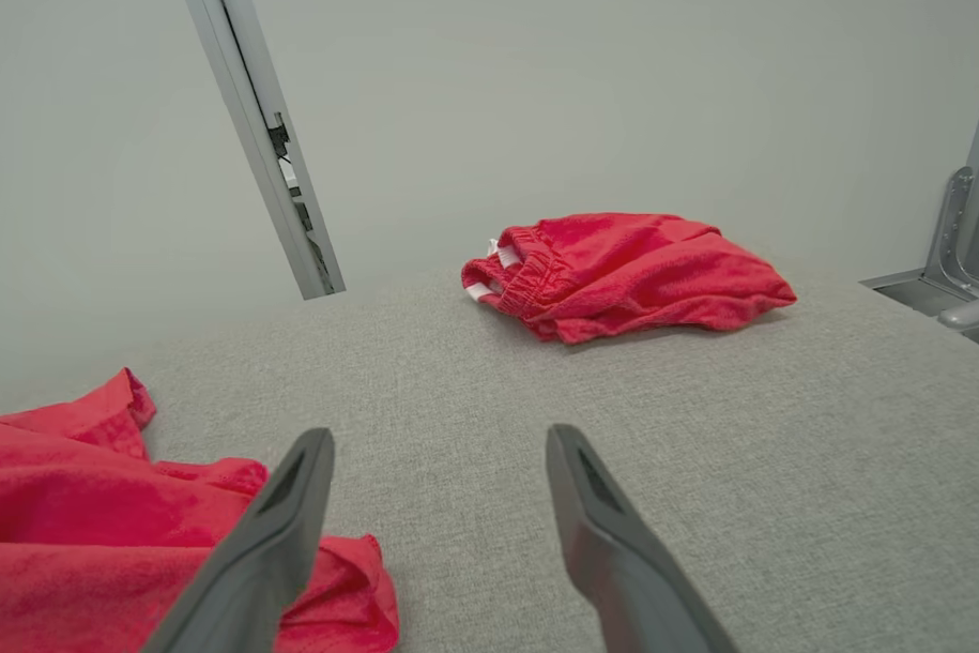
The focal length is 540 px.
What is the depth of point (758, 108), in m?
0.730
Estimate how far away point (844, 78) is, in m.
0.718
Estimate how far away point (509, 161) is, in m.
0.735
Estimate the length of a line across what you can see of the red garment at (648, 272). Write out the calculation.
Actual size ≈ 18.3 cm
Endpoints: (469, 288), (767, 262)
Apparent size = sqrt((767 - 469)^2 + (288 - 262)^2) = 299 px
